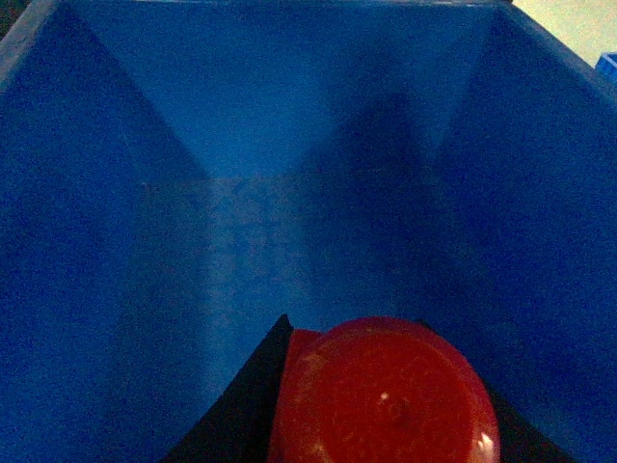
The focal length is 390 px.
Operator: Give me the depth of the red block at [387, 391].
[A] 9.1 cm
[B] 6.2 cm
Robot: B
Operator: What distance is there between the red block at [387, 391] and the spot at pixel [326, 38]?
[A] 73.4 cm
[B] 31.0 cm
[C] 47.7 cm
Robot: B
Operator: The spot at pixel [415, 179] further away than the spot at pixel [120, 16]?
[A] Yes
[B] No
Robot: A
